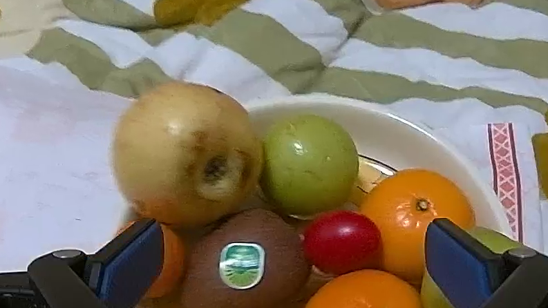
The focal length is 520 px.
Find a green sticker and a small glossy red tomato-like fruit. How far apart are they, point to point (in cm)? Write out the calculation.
Green sticker: pixel (244, 271), depth ≈ 21.3 cm
Small glossy red tomato-like fruit: pixel (342, 243), depth ≈ 22.0 cm
Difference across the image ≈ 4.4 cm
Depth difference = 22.0 - 21.3 = 0.7 cm
Distance = √(difference across the image² + depth difference²) = √(4.4² + 0.7²) = 4.5 cm
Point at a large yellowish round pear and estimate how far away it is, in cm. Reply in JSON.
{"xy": [186, 157], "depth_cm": 21.5}
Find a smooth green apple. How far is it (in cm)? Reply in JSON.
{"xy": [309, 164], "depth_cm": 25.1}
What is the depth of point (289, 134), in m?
0.26
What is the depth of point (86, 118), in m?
0.34
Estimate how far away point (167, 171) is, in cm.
21.5
